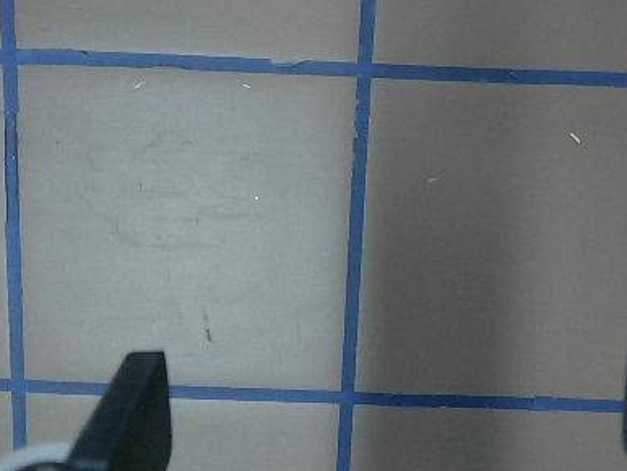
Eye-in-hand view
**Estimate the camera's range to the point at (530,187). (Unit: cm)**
About 52.2 cm

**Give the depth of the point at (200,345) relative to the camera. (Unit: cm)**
About 55.7 cm

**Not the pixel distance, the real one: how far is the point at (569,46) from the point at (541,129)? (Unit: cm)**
About 5.8 cm

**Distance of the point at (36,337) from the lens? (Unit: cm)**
About 55.9 cm

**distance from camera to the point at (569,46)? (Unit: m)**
About 0.497 m

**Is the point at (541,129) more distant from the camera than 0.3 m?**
Yes

